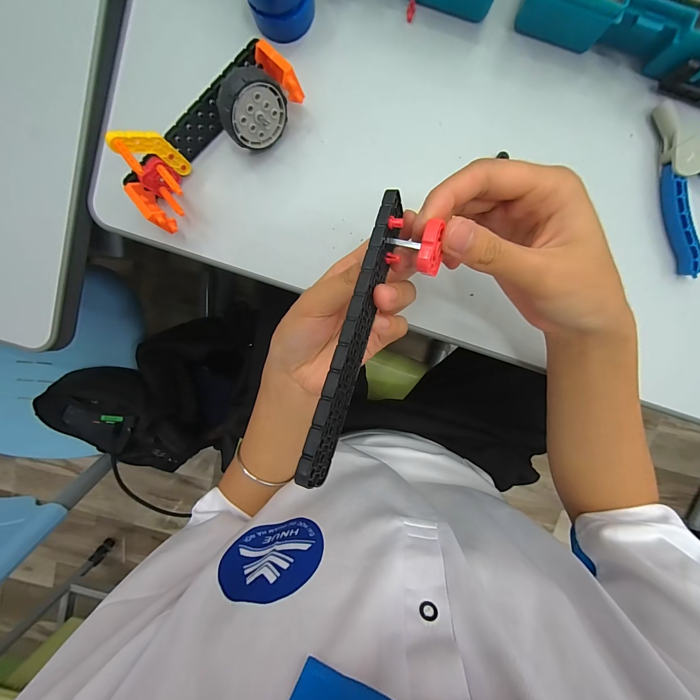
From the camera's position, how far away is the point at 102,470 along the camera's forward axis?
1.762 ft

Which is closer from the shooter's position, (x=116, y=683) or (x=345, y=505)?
(x=116, y=683)

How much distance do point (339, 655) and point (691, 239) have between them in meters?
0.376

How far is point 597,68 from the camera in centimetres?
25.2

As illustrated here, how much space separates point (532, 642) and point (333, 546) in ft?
0.411

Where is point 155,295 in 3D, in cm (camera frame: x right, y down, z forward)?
(-58.8, -16.4, 97.5)

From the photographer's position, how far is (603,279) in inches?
6.74

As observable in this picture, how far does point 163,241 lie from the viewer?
28.0cm

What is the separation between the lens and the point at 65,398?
1.810 ft

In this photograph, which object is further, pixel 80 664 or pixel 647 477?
pixel 647 477

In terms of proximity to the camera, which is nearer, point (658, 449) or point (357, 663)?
point (357, 663)

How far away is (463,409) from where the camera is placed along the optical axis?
46.1 cm

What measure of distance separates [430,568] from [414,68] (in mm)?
376

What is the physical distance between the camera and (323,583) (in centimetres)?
20.1

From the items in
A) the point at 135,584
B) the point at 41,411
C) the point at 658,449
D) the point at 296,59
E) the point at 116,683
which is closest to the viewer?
the point at 116,683

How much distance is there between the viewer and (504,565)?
8.98 inches

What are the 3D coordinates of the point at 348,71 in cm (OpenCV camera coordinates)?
(-0.1, -22.2, 25.7)

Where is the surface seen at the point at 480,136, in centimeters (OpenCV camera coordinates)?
(10.6, -17.3, 26.2)

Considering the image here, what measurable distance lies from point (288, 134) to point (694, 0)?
0.285m

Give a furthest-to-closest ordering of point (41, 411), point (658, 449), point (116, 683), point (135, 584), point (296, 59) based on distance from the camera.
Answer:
point (658, 449) > point (41, 411) > point (296, 59) > point (135, 584) > point (116, 683)

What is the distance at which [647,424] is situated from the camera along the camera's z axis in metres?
0.935

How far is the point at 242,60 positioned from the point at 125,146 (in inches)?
4.29

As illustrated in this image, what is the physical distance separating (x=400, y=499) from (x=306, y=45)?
0.382m
